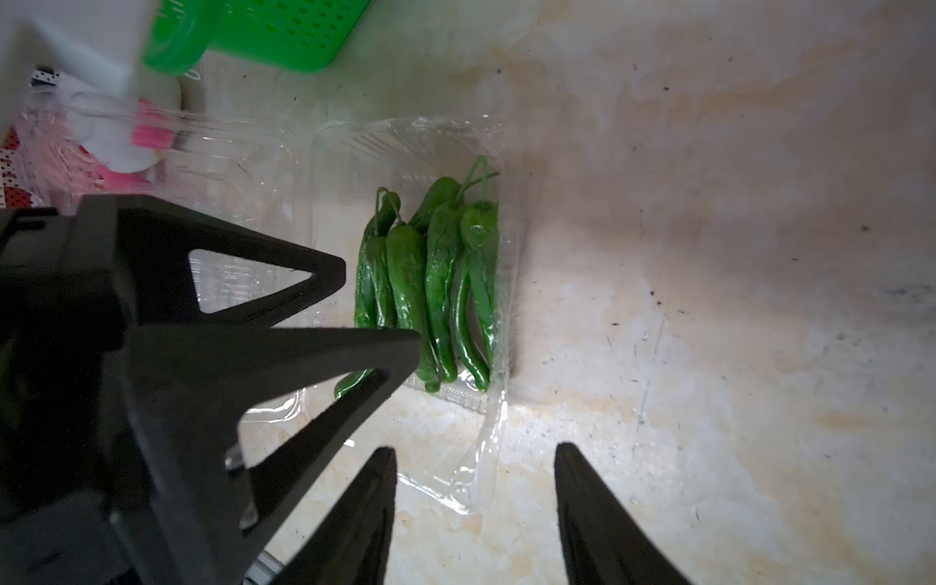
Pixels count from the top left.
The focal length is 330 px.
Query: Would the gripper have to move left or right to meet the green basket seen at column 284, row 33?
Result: Left.
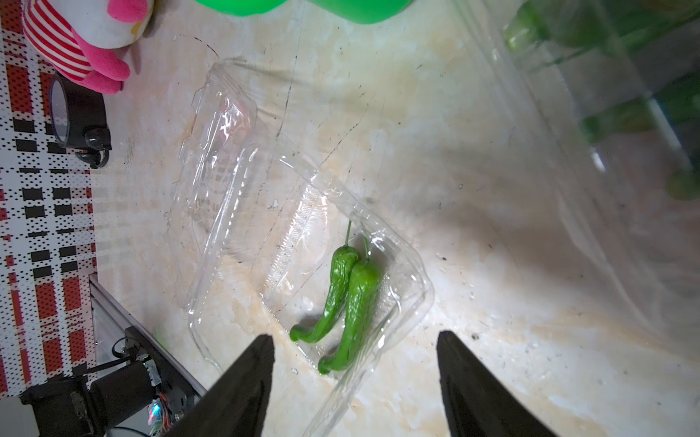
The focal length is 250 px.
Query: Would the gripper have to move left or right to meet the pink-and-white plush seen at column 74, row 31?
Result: Left.
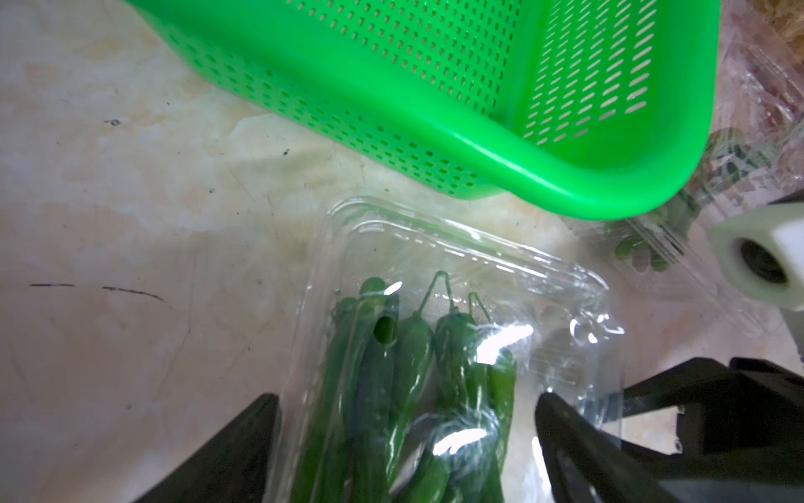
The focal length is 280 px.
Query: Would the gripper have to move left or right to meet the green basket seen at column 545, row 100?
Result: Right.
